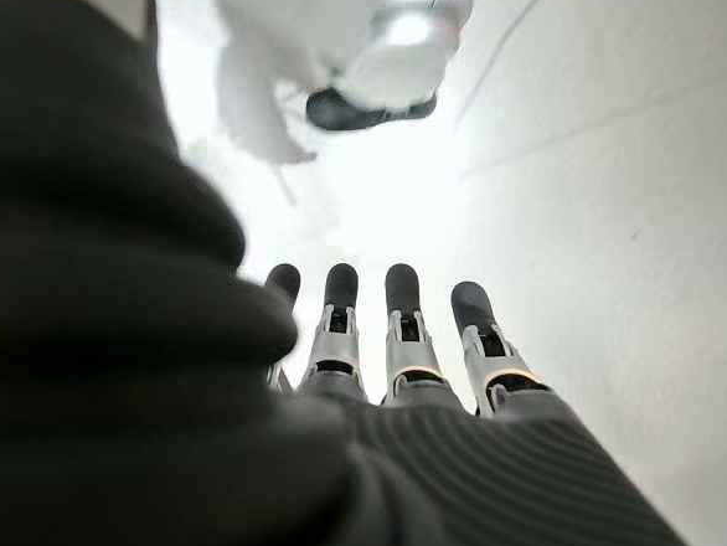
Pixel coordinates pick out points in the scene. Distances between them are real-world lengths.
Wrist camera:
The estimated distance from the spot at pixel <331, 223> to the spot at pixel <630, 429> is 694 mm.
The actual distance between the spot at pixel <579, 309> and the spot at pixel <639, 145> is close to 271 mm.
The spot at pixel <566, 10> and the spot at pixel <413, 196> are 319 mm apart.
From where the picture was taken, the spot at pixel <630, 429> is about 745 mm away.
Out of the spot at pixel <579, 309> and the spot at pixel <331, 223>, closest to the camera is the spot at pixel <331, 223>.
